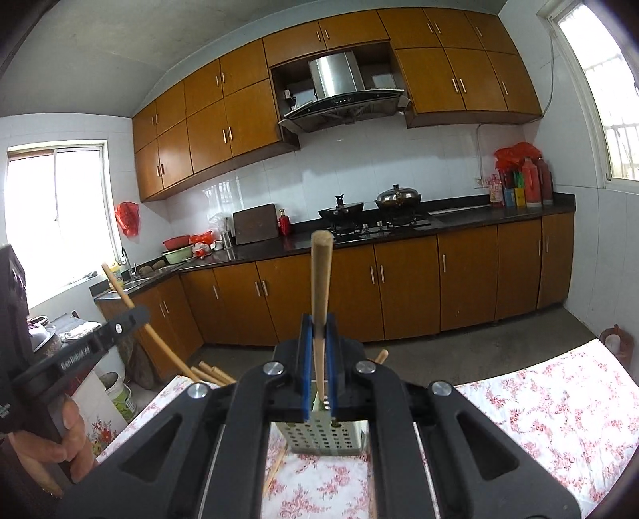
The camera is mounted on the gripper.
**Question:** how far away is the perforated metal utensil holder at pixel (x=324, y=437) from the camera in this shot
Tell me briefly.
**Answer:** Looks like 0.31 metres.

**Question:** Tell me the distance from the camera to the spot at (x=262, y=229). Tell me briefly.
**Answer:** The spot at (x=262, y=229) sits about 2.05 metres away.

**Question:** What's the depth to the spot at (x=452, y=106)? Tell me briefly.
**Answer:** It's about 1.20 metres away.

